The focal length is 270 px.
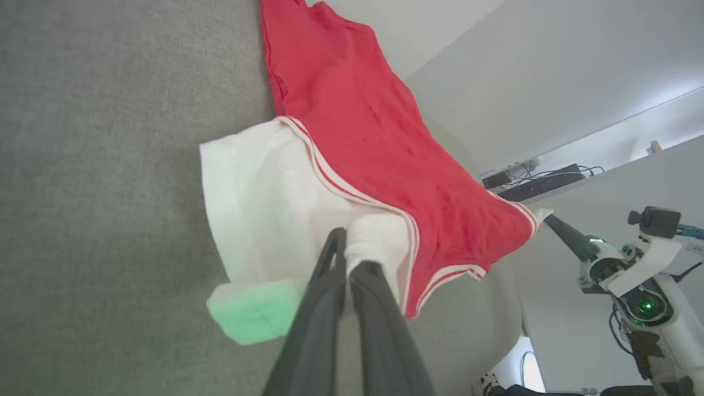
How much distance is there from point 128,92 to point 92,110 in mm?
26

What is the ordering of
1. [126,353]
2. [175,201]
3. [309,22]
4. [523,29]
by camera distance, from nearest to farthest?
[126,353], [175,201], [309,22], [523,29]

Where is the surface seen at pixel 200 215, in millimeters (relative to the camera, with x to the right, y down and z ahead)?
(-98, 17, 174)

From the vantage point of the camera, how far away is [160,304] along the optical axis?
14.6 centimetres

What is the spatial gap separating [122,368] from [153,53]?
0.669ft

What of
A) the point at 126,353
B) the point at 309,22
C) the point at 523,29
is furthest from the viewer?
the point at 523,29

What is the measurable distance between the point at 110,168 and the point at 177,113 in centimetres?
5.8

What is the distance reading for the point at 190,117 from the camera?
0.632 ft

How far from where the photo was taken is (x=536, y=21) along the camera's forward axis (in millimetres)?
602

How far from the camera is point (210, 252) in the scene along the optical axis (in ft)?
0.563

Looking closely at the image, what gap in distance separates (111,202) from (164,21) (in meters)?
0.158

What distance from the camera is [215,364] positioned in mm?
156

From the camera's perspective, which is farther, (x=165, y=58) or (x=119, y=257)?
(x=165, y=58)

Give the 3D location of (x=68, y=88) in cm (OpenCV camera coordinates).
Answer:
(-16.6, -5.9, 15.0)

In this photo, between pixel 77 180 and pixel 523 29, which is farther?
pixel 523 29

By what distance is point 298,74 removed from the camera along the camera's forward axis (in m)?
0.276

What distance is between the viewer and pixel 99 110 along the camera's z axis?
0.512 ft

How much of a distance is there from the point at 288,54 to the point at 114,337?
0.270m

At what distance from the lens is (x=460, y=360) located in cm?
33.4

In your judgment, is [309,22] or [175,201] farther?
[309,22]

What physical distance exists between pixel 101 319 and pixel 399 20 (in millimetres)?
627

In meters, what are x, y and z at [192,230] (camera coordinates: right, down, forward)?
(-0.100, 0.026, 0.168)

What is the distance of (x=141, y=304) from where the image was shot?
0.141 metres
